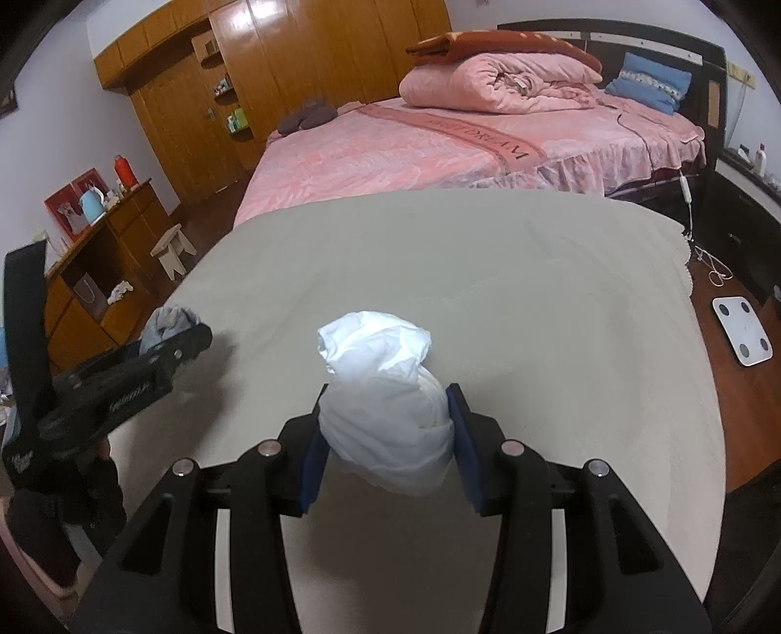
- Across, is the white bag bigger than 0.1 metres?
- no
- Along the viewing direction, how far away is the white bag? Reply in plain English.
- 0.087 metres, roughly.
